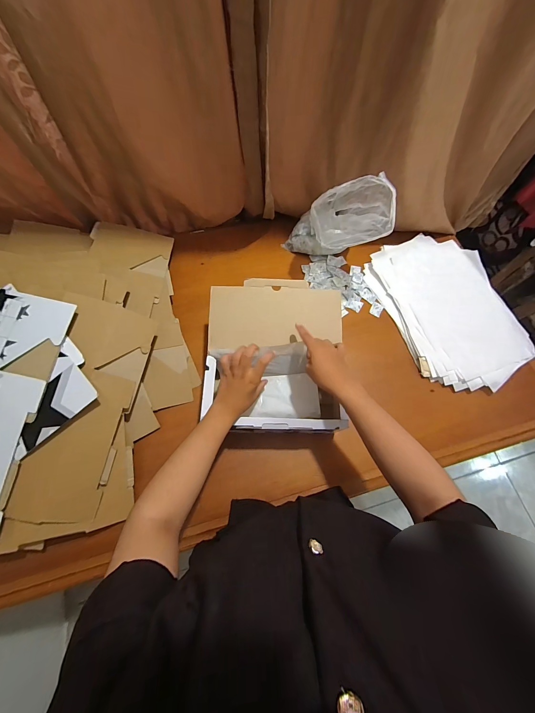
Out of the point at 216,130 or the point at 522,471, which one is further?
the point at 522,471

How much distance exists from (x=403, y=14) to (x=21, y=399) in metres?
0.843

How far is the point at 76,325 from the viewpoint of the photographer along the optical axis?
1.643 feet

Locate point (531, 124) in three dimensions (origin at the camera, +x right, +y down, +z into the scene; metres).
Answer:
(0.624, -0.547, 0.632)

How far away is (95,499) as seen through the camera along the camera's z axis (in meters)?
0.472

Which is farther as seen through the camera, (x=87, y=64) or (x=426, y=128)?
(x=426, y=128)

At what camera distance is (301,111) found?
530mm

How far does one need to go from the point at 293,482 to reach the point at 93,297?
0.549m

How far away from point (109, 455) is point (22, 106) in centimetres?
61.1

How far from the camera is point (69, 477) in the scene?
17.98 inches

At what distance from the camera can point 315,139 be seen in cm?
58.3

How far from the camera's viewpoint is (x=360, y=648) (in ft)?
0.599

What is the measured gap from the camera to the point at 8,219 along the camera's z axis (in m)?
0.649

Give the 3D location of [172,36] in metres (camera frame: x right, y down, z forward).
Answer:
(-0.140, -0.474, 0.397)

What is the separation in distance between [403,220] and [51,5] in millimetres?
730

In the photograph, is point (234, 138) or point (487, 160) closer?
point (234, 138)

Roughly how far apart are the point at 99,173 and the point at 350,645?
2.753 ft

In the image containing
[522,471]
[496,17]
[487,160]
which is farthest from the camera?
[522,471]

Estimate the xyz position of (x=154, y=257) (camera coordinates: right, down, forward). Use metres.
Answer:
(-0.284, -0.250, 0.675)

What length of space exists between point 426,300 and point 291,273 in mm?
359

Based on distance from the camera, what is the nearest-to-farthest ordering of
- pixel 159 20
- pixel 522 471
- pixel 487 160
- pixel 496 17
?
1. pixel 159 20
2. pixel 496 17
3. pixel 487 160
4. pixel 522 471

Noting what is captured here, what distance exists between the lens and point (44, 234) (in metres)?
0.652

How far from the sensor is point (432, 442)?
0.599m
